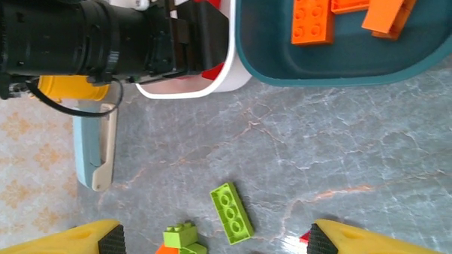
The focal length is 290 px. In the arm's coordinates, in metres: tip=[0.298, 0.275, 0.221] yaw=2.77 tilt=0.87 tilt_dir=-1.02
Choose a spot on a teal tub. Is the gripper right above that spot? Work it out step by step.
Teal tub: pixel (272, 12)
Going straight down, the gripper lands at: (383, 168)
Offset right in the image: about -0.090 m
Offset up in the image: about 0.148 m
Image right, in the arm's axes = (cos(yaw), sin(yaw)) = (cos(2.77), sin(2.77)) = (-0.932, 0.363)
Image up, in the arm's axes = (-sin(yaw), cos(yaw)) = (-0.363, -0.932)
Move = offset right * image right + offset up * image up = -0.090 * (-0.932, 0.363) + 0.148 * (-0.363, -0.932) = (0.030, -0.171) m
Target = tip + move = (0.298, 0.275) + (0.030, -0.171) = (0.328, 0.104) m
Length of the move = sqrt(0.030^2 + (-0.171)^2) = 0.174 m
Lined up (within 0.02 m)? 0.174 >= 0.02, so no
